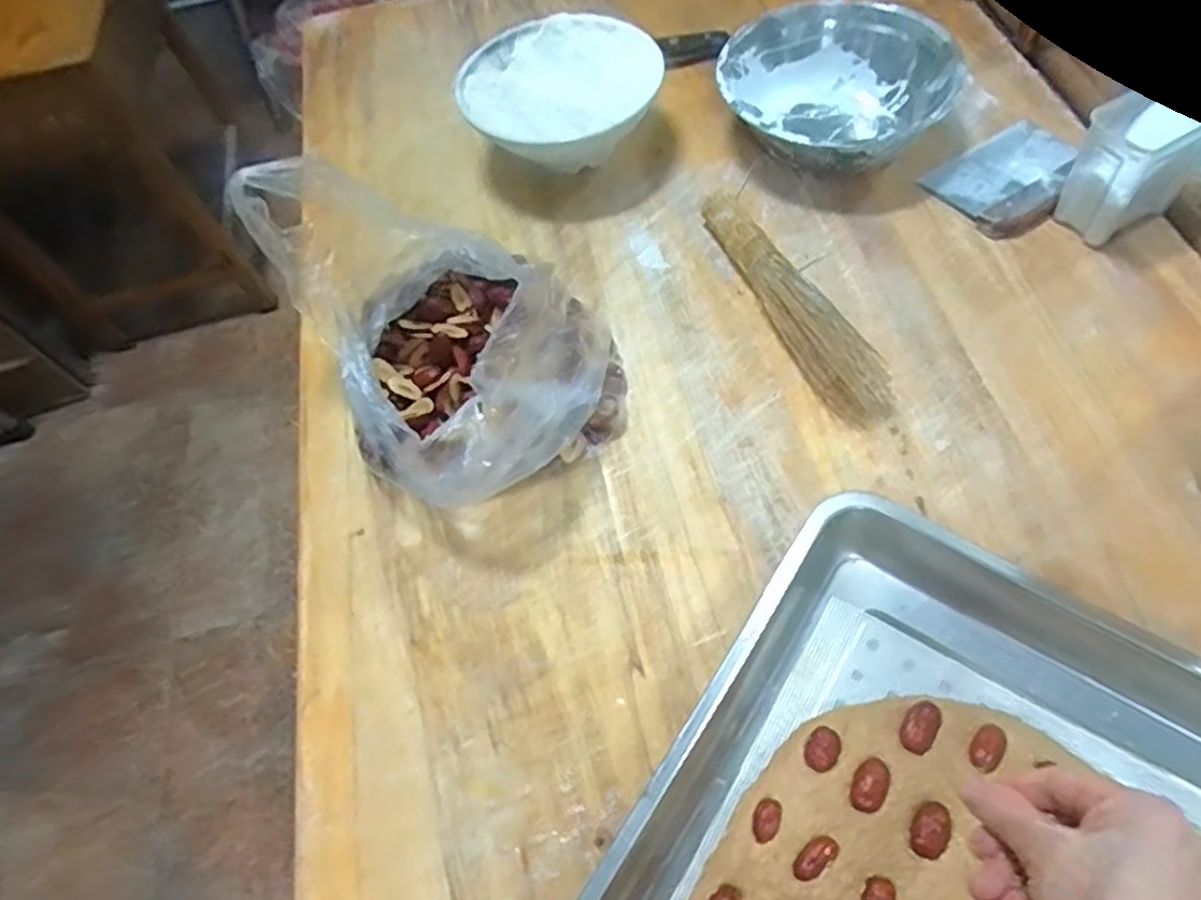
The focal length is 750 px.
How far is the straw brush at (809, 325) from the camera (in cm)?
62.9
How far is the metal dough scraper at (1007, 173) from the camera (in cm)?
70.6
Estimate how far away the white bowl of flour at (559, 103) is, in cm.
74.2
